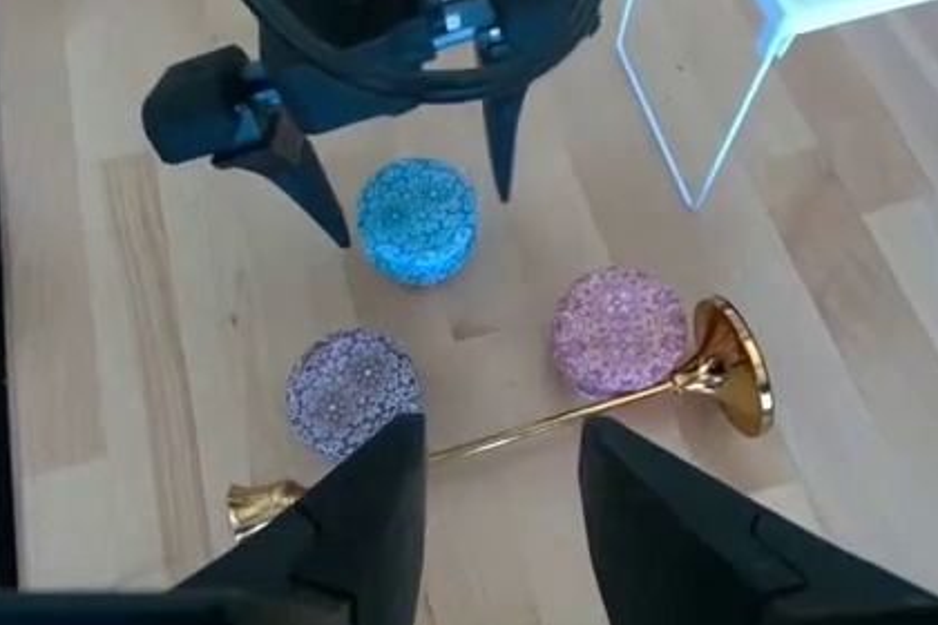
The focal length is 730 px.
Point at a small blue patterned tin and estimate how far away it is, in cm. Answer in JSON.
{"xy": [418, 197], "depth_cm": 37.1}
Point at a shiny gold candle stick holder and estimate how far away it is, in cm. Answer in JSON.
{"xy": [722, 373], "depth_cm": 32.2}
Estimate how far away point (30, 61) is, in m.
0.47
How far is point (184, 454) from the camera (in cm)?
36.7
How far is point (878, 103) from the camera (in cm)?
42.4
